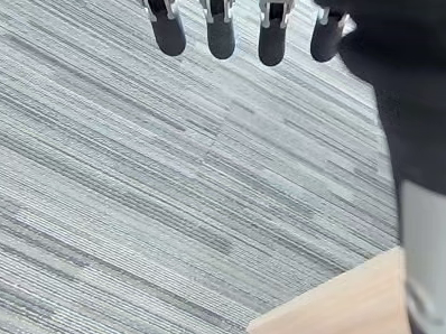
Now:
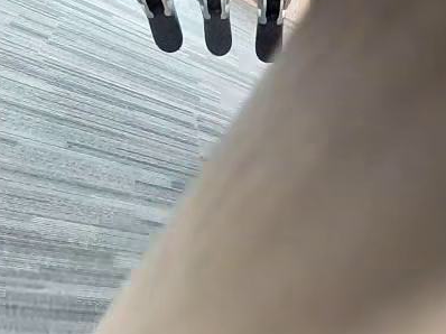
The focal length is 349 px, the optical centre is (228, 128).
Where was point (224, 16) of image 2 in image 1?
on the gripper
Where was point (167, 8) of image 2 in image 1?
on the gripper
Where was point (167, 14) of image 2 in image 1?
on the gripper
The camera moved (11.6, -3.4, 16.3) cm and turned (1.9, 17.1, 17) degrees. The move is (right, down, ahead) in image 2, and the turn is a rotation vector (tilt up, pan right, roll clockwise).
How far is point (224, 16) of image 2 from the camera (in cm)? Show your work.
Match in image 1: it moves with the camera, so can't triangulate
Depth by eye: about 18.1 cm
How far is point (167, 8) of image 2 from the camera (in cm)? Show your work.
Match in image 1: it moves with the camera, so can't triangulate
Depth by eye: about 14.8 cm
